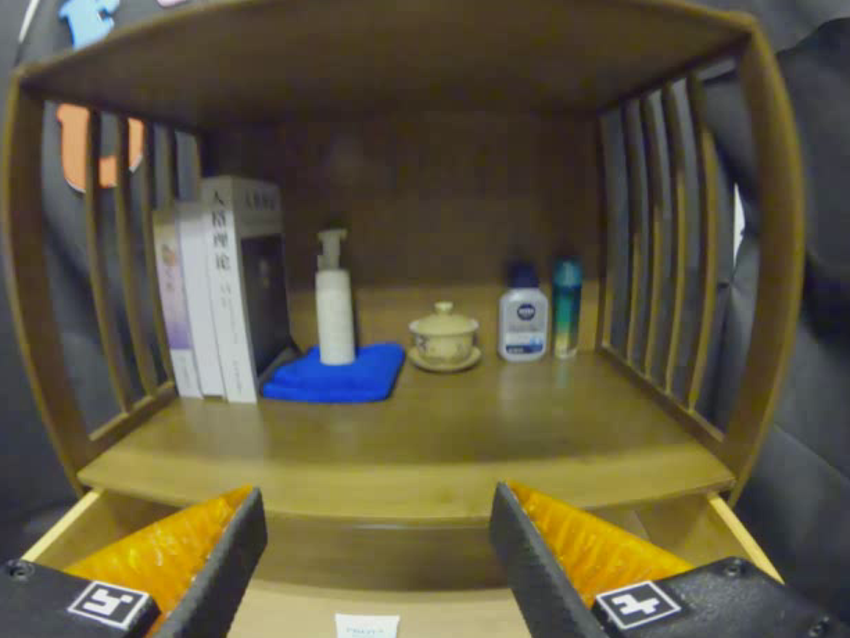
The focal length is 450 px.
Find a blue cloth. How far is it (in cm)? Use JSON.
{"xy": [302, 382], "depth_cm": 48.4}
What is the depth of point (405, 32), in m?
0.281
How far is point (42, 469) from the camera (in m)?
0.957
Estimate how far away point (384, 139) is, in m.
0.544
